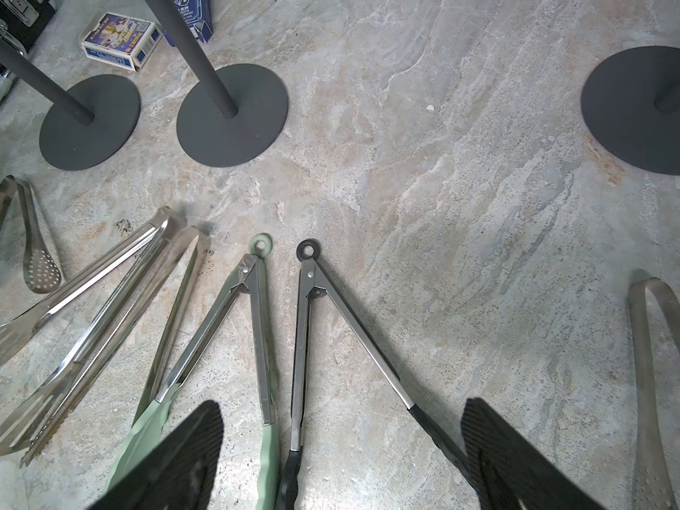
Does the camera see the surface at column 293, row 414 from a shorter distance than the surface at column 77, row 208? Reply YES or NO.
YES.
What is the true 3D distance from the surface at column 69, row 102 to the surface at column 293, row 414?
43.3 cm.
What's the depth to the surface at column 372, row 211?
29.7 cm.
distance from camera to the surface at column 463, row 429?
10.1 cm.
